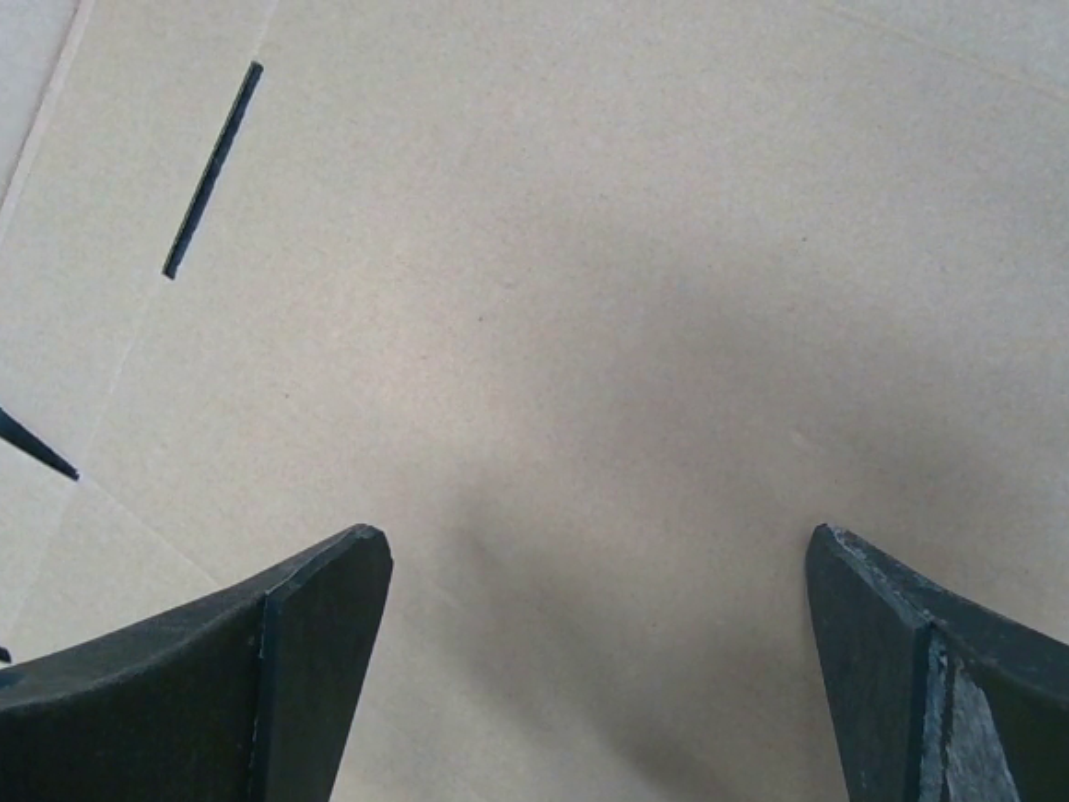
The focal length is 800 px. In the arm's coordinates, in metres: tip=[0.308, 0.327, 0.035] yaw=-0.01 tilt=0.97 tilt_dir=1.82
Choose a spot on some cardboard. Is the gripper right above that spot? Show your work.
Cardboard: pixel (668, 281)
Spot straight below the gripper: (625, 539)
Gap right in the image ≈ 0.010 m
Gap up in the image ≈ 0.053 m
Image right, in the arm's axes = (cos(yaw), sin(yaw)) = (cos(-0.01), sin(-0.01)) = (1.000, -0.010)
Image up, in the arm's axes = (-sin(yaw), cos(yaw)) = (0.010, 1.000)
Move = gap right * image right + gap up * image up = 0.010 * (1.000, -0.010) + 0.053 * (0.010, 1.000) = (0.011, 0.053) m
Target = tip + move = (0.308, 0.327) + (0.011, 0.053) = (0.319, 0.380) m
Length of the move = sqrt(0.011^2 + 0.053^2) = 0.054 m
Lined up (within 0.02 m)? 0.054 >= 0.02, so no
